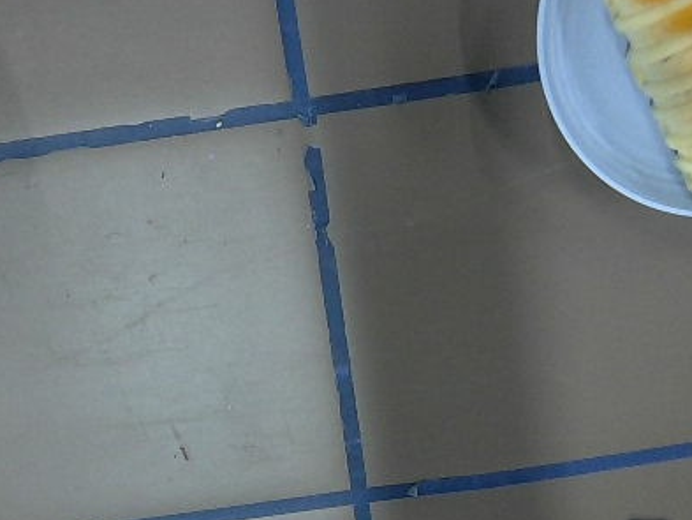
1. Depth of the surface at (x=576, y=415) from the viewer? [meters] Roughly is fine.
approx. 0.50 meters
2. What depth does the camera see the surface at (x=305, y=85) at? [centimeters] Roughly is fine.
approx. 45 centimeters
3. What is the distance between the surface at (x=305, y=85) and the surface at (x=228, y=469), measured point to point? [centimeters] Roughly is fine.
approx. 23 centimeters
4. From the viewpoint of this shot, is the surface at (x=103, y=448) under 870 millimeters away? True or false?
true
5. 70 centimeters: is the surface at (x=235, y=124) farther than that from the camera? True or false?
false
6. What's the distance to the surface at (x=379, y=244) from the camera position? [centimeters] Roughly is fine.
approx. 47 centimeters
